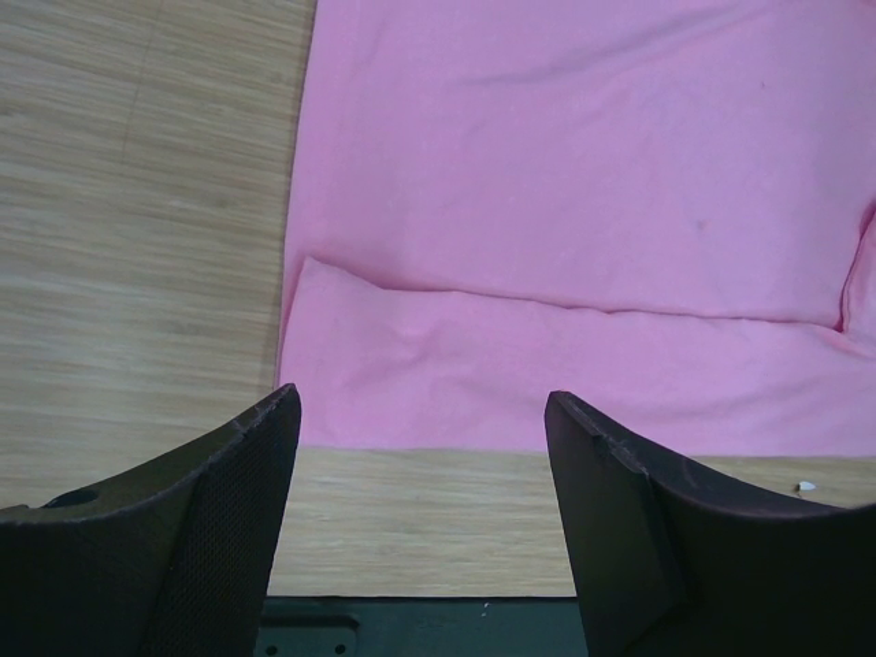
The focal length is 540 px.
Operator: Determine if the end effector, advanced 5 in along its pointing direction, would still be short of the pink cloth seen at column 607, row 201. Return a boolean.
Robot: True
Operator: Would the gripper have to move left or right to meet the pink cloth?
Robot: Right
